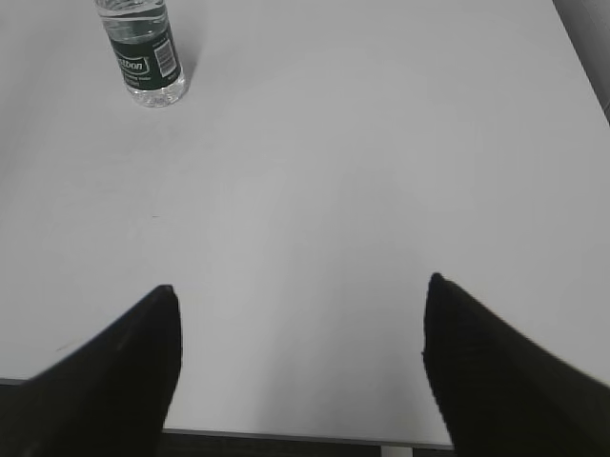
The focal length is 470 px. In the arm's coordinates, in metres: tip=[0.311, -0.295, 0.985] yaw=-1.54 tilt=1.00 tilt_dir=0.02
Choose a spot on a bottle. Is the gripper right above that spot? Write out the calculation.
Bottle: pixel (136, 24)
Where the gripper would land: (295, 432)
Gap right in the image ≈ -0.136 m
Gap up in the image ≈ 0.321 m
Image right, in the arm's axes = (cos(yaw), sin(yaw)) = (cos(-1.54), sin(-1.54)) = (0.031, -1.000)
Image up, in the arm's axes = (-sin(yaw), cos(yaw)) = (1.000, 0.031)
Move = gap right × image right + gap up × image up = -0.136 × (0.031, -1.000) + 0.321 × (1.000, 0.031) = (0.317, 0.146) m
Goal = tip + move = (0.311, -0.295) + (0.317, 0.146) = (0.628, -0.149) m
Length of the move = √(0.317² + 0.146²) = 0.349 m
Lined up (within 0.02 m)? 0.349 ≥ 0.02, so no
